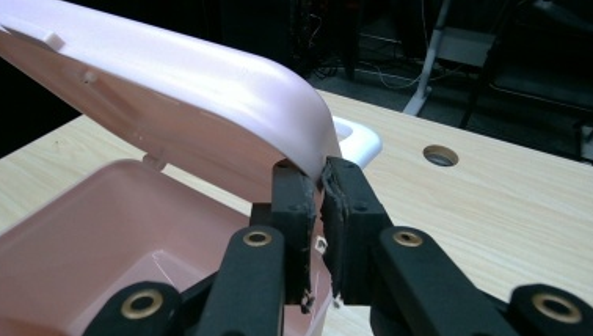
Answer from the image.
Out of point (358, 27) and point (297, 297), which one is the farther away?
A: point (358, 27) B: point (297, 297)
A: point (358, 27)
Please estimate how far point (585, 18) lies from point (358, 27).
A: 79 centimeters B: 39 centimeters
A: 79 centimeters
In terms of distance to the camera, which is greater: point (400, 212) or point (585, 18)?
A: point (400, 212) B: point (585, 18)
B: point (585, 18)
